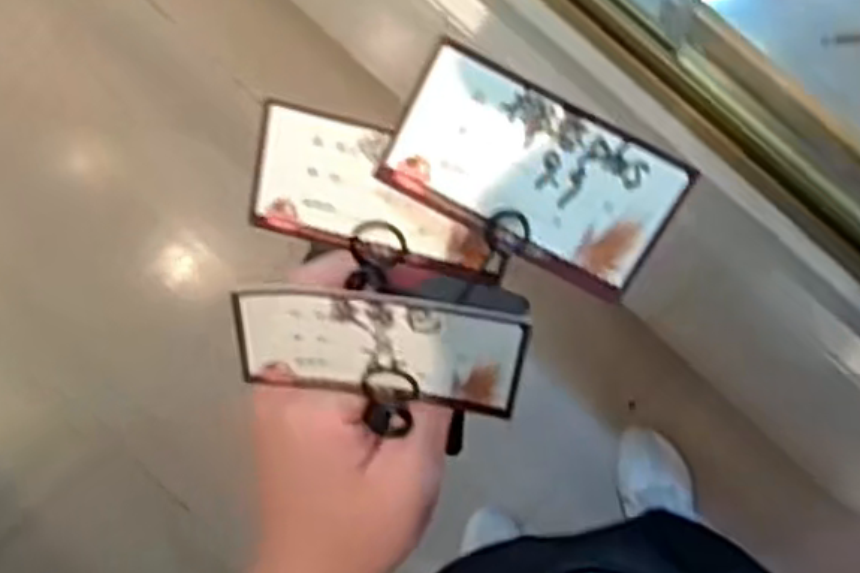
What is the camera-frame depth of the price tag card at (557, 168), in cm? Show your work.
Edges: (406, 106), (660, 239)
Physical span parallel to the image plane ≈ 8.8 cm
Apparent span = √((660 − 406)² + (239 − 106)²) = 287 px
Focal length ≈ 1010 px
Distance = focal length × physical span ÷ apparent span = 1010 × 8.8 ÷ 287 = 31.0 cm
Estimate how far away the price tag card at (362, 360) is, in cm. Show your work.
Edges: (238, 347), (519, 381)
Physical span parallel to the image plane ≈ 8.8 cm
Apparent span = √((519 − 238)² + (381 − 347)²) = 283 px
Distance = focal length × physical span ÷ apparent span = 1010 × 8.8 ÷ 283 = 31.4 cm
